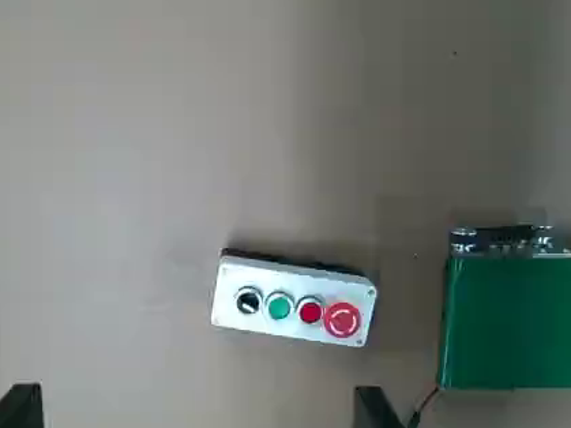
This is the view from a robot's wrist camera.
- Operator check: the control box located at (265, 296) left or right of TCP?
- Right
- How far is the control box in front of your fingers, counting only the gripper's forward direction? Measure in centimetres.
- 40.2 centimeters
